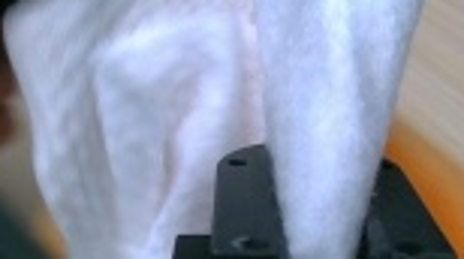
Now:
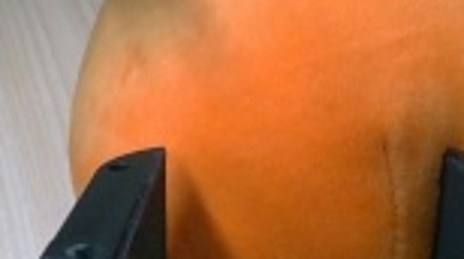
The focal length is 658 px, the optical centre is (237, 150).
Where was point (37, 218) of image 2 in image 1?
out of view
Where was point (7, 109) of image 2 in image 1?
out of view
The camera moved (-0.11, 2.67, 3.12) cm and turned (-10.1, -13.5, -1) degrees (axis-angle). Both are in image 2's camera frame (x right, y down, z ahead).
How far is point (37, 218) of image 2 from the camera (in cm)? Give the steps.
In image 1: out of view, so can't triangulate
Estimated depth ≈ 21.7 cm
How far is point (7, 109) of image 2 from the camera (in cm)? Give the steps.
In image 1: out of view, so can't triangulate
Estimated depth ≈ 24.8 cm
